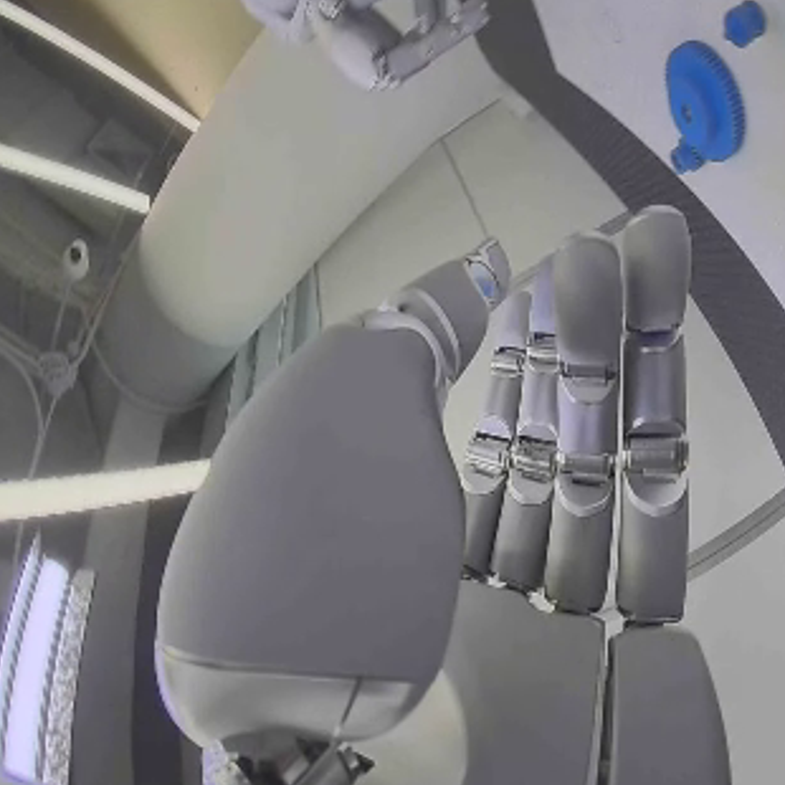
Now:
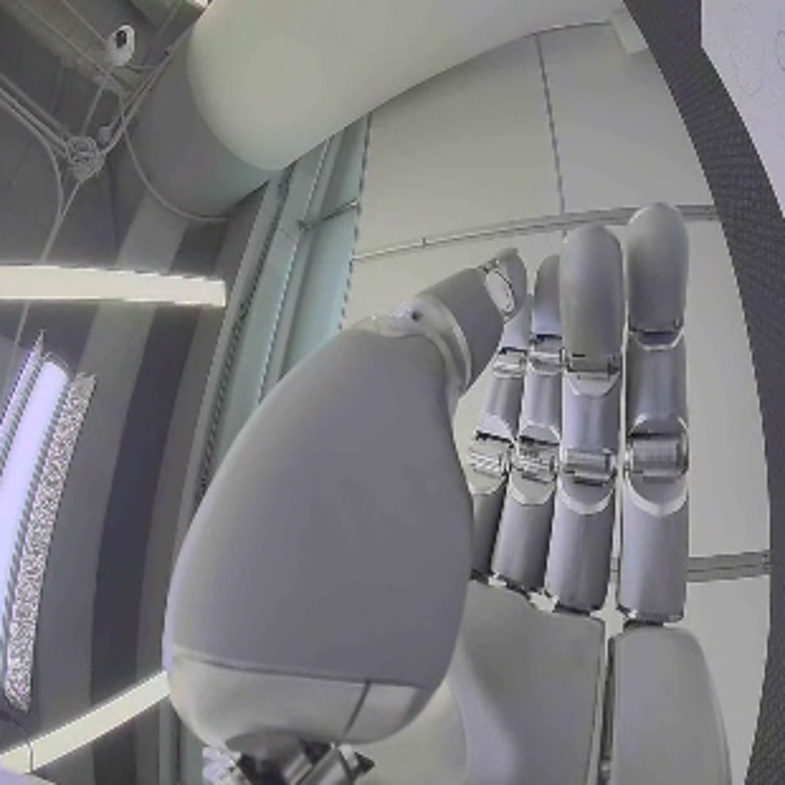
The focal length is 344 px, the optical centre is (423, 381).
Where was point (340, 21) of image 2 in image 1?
[269, 188]
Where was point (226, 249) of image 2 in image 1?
[207, 431]
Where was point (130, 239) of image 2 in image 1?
[113, 442]
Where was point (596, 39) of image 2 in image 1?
[492, 119]
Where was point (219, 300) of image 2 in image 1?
[208, 480]
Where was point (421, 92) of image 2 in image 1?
[356, 229]
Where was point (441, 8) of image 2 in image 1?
[355, 147]
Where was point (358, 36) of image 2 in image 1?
[288, 197]
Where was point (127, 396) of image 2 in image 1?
[135, 596]
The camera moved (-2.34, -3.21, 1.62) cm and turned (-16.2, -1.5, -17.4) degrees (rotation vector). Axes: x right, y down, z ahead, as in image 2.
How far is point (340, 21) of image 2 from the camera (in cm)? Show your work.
In image 1: (269, 188)
Lens distortion: too large to triangulate
Estimated depth ≈ 97.3 cm
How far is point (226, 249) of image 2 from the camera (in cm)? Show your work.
In image 1: (207, 431)
Lens distortion: too large to triangulate
Estimated depth ≈ 170.5 cm
